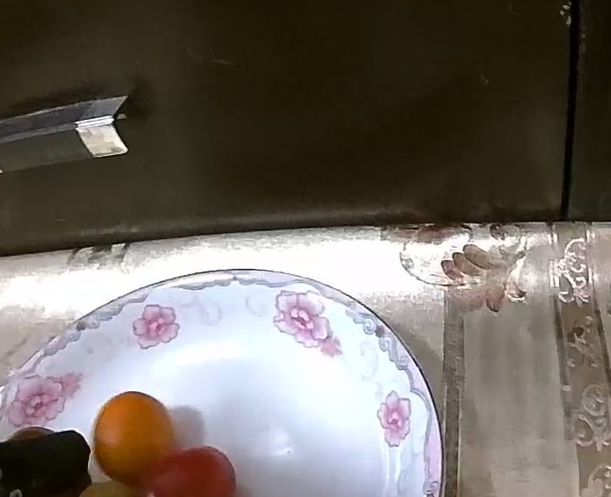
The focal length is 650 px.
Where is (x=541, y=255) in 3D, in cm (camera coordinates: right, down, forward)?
(9.8, 0.0, 26.1)

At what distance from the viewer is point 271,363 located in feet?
0.81

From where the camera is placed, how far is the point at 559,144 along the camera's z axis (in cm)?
24.5

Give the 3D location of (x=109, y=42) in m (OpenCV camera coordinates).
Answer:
(-0.078, -0.087, 0.251)

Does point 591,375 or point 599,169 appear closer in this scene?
point 591,375

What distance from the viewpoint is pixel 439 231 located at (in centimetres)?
27.8

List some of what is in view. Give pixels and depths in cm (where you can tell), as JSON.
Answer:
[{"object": "orange fruit", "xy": [132, 435], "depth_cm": 21.4}, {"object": "glass handle", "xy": [44, 135]}]

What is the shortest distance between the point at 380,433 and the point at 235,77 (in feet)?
0.48

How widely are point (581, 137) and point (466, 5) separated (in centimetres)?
7.0

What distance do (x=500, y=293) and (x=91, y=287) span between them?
19.2 centimetres

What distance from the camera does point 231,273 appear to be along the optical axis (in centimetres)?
25.8

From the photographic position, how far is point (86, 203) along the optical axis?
0.31 metres

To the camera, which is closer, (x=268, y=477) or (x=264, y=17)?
(x=268, y=477)

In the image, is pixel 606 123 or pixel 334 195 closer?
pixel 606 123

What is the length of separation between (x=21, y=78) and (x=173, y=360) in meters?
0.14

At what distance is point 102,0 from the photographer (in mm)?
239

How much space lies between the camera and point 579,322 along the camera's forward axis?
24.3 cm

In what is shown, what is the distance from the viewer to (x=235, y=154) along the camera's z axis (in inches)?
10.99
